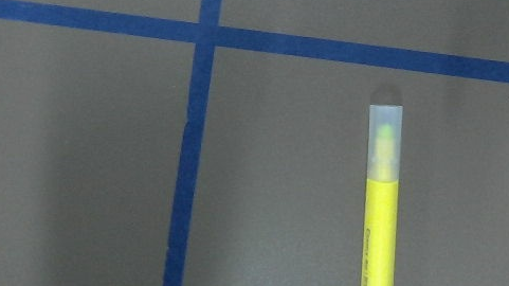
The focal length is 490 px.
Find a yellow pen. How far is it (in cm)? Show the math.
Position in the image: (384, 117)
Endpoints: (364, 221), (396, 223)
Size in pixels = √((396 − 364)² + (223 − 221)²) = 32 px
Physical size ≈ 1.6 cm
Distance from the camera = focal length × physical size ÷ size in pixels = 490 × 1.6 ÷ 32 = 24.5 cm
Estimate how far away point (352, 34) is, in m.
0.243
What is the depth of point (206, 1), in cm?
24.4
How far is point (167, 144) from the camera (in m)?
0.247
